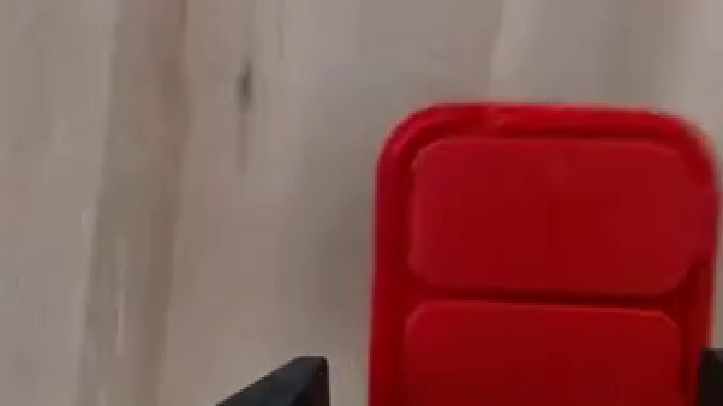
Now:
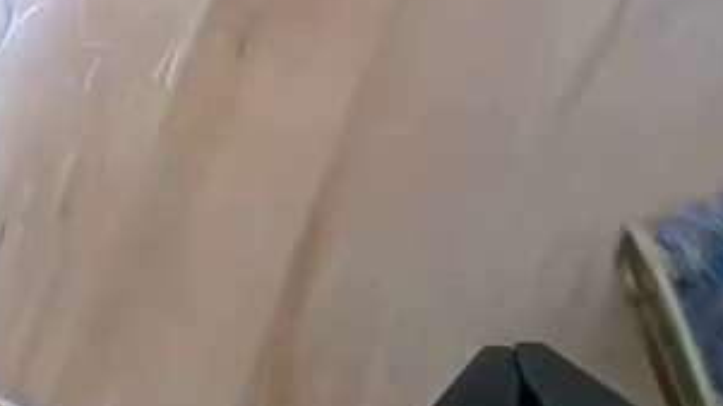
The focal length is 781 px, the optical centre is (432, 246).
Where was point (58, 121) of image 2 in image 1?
out of view
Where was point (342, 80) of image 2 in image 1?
out of view
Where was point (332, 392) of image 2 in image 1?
out of view
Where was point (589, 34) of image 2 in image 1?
out of view
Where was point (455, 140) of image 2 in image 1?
out of view
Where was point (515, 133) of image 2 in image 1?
out of view
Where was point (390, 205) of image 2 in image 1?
out of view
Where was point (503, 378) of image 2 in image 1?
on the gripper
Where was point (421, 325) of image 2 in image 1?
out of view
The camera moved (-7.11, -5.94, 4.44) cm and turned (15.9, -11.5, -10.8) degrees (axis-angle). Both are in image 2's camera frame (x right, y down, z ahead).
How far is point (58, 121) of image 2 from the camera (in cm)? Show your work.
Match in image 1: out of view, so can't triangulate
Depth by eye ~ 19.0 cm
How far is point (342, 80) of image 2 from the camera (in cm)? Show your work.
Match in image 1: out of view, so can't triangulate
Depth by eye ~ 17.9 cm
